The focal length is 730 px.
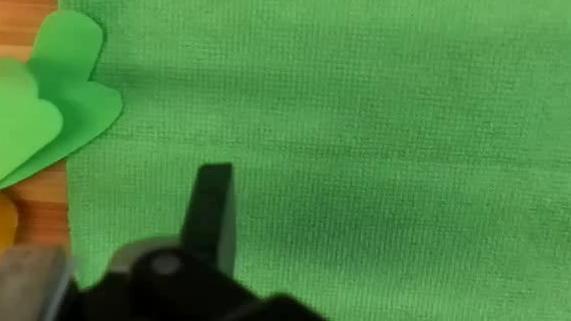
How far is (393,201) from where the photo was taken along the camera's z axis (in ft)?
0.891

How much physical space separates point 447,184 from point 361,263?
45 millimetres

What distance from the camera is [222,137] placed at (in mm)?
272

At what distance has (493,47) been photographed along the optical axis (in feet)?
0.812

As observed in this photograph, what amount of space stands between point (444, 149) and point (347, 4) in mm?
63

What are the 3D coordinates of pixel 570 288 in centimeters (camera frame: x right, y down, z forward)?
(10.7, 4.8, 27.5)

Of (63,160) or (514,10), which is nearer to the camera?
(514,10)

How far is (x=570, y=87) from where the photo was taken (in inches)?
9.79

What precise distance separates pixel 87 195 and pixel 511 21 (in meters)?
0.170

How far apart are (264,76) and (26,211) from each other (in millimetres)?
117

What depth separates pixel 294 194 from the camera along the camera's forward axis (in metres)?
0.275

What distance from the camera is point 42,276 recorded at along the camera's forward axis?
110mm

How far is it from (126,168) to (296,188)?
6.5 centimetres

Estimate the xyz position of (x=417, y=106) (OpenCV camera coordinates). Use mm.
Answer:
(47, -19, 258)

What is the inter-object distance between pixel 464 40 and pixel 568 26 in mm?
35

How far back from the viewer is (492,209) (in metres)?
0.267

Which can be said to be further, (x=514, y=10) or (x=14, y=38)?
(x=14, y=38)

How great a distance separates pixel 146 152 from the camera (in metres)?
0.277

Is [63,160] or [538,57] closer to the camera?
[538,57]

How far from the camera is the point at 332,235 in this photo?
0.279 metres

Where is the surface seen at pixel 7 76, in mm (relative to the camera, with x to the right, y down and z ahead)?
(-103, -32, 275)
